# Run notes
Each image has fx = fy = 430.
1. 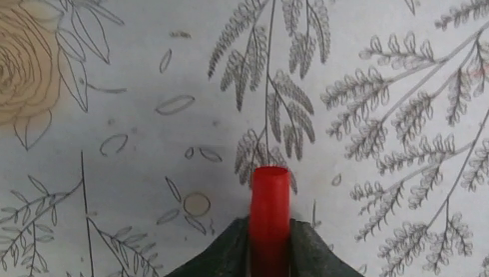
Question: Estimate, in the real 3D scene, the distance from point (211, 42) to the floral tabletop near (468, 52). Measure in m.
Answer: about 0.079 m

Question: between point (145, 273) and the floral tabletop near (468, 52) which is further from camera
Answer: point (145, 273)

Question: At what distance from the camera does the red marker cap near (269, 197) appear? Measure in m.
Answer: about 0.127 m

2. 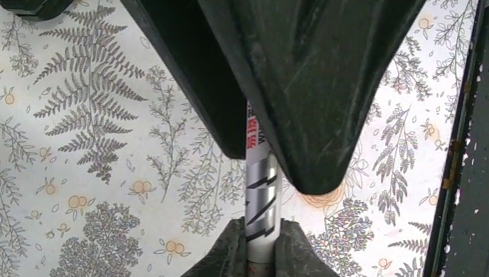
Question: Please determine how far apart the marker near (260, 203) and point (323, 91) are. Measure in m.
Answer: about 0.039 m

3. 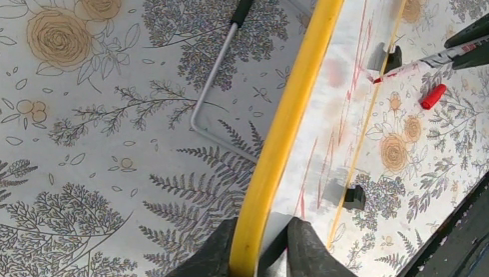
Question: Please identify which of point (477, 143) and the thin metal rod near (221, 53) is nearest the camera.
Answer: the thin metal rod near (221, 53)

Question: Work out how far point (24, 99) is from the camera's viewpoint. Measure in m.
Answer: about 0.284 m

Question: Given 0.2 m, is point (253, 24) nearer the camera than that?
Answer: nope

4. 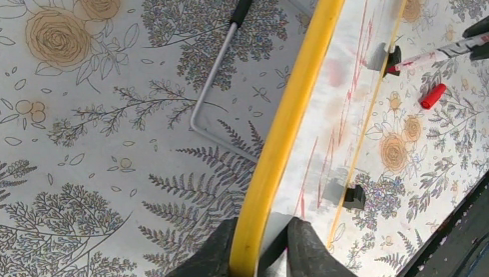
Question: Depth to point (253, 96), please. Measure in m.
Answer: about 0.368 m

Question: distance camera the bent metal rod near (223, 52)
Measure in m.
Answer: about 0.354 m

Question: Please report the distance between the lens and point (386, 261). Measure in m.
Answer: about 0.422 m

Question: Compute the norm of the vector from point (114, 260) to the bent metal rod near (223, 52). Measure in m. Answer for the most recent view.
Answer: about 0.179 m

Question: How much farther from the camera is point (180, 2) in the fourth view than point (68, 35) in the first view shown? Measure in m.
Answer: 0.210 m

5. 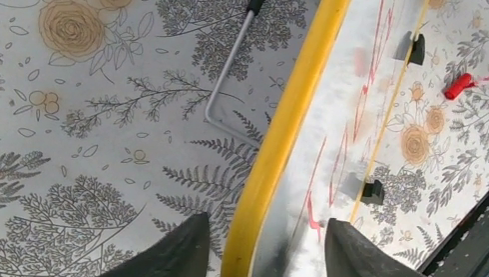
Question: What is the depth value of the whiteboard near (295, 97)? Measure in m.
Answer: about 0.098 m

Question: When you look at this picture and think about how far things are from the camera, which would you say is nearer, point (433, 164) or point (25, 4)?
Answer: point (25, 4)

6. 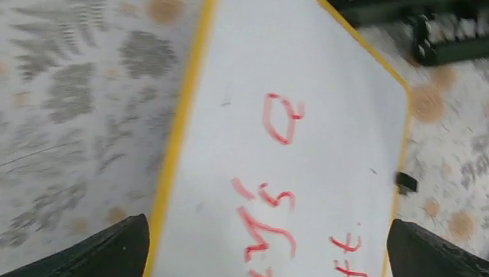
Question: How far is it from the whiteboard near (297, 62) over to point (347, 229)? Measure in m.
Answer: about 0.150 m

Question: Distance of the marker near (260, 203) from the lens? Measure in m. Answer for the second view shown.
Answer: about 0.114 m

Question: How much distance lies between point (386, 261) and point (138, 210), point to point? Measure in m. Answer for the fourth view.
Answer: about 0.259 m

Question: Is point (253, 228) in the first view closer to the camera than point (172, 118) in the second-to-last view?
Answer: yep

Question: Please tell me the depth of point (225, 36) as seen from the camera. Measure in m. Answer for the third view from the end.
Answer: about 0.361 m

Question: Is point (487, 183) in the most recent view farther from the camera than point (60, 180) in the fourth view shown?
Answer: yep

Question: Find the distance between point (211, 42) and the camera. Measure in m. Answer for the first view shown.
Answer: about 0.133 m

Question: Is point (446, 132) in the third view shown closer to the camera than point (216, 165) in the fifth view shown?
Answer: nope

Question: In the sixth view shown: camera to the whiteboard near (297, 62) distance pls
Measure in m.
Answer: about 0.309 m

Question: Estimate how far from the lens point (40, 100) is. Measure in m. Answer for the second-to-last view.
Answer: about 0.280 m

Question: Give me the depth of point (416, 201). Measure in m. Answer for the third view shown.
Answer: about 0.455 m

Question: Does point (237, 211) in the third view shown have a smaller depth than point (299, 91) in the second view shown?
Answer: nope

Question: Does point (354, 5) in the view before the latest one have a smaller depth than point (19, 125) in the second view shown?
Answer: yep

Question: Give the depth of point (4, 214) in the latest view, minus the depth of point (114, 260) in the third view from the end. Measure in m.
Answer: 0.152 m

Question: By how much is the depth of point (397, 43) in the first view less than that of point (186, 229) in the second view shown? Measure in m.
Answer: 0.257 m

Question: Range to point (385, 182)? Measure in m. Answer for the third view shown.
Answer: about 0.434 m

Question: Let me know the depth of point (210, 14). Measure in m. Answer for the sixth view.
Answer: about 0.251 m

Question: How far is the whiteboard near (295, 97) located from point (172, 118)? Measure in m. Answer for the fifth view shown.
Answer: about 0.229 m

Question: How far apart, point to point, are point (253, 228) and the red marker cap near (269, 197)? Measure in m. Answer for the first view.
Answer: about 0.011 m

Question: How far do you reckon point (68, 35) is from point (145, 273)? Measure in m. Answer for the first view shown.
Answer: about 0.085 m

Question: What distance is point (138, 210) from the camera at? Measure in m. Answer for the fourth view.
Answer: about 0.309 m

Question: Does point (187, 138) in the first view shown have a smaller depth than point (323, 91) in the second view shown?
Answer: nope

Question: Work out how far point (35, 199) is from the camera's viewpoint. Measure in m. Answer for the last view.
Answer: about 0.452 m

